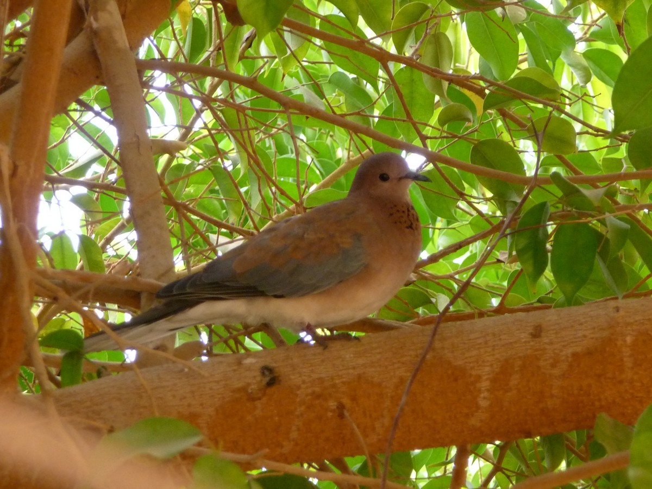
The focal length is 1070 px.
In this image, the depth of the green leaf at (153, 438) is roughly 0.489 m.
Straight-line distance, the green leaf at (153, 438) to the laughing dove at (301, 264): 0.336 m.
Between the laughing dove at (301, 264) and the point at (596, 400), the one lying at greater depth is the laughing dove at (301, 264).
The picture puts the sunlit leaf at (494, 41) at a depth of 0.794 m.
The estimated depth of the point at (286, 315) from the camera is 0.811 m.
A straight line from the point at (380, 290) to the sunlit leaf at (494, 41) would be 0.204 m long.
